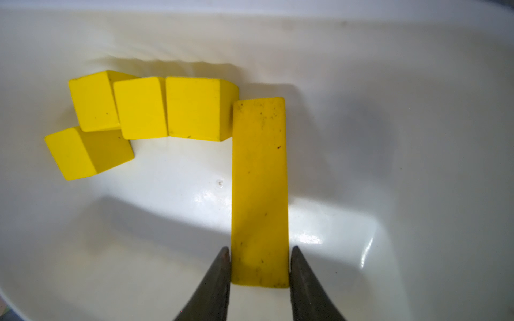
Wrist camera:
Edge to edge, how wide is the yellow bar seen at (259, 155)? Round it.
=> Looks like 3 centimeters.
Work out how far the yellow bar seen at (259, 155) is from the camera's viewpoint. Round it.
=> I'd estimate 9 centimeters.
